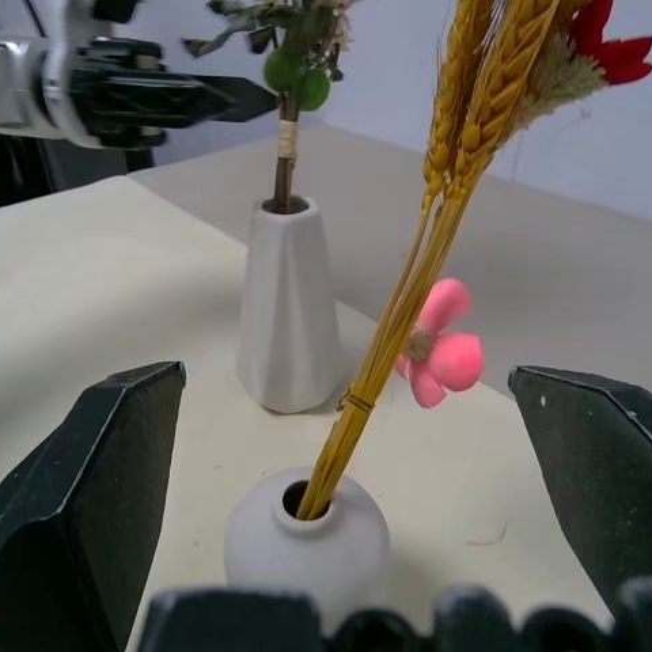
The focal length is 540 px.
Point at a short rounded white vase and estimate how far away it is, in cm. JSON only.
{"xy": [330, 557], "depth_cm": 19.9}
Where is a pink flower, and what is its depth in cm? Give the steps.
Position in the image: (439, 360)
Edge pixels: (413, 331), (482, 363)
Size in the image = √((482 - 413)² + (363 - 331)²) = 76 px
Real size ≈ 2.6 cm
Depth = focal length × real size / size in the image = 540 × 2.6 / 76 = 18.5 cm
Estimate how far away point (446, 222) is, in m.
0.16
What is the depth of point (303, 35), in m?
0.26
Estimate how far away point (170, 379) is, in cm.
9.5
